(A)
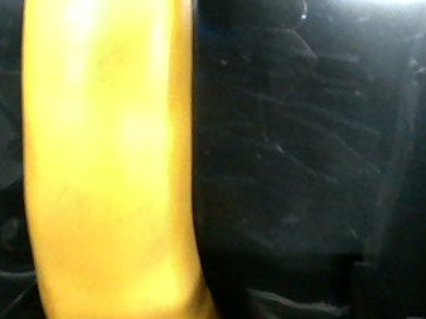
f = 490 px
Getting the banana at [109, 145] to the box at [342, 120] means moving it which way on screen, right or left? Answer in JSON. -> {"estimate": "right"}
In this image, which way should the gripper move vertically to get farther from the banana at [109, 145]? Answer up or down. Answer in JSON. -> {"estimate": "down"}
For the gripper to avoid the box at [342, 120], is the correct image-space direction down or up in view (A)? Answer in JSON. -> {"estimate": "down"}
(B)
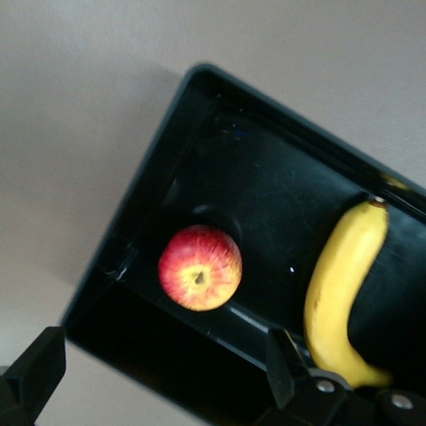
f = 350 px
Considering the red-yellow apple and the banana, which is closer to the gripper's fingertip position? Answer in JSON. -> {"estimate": "red-yellow apple"}
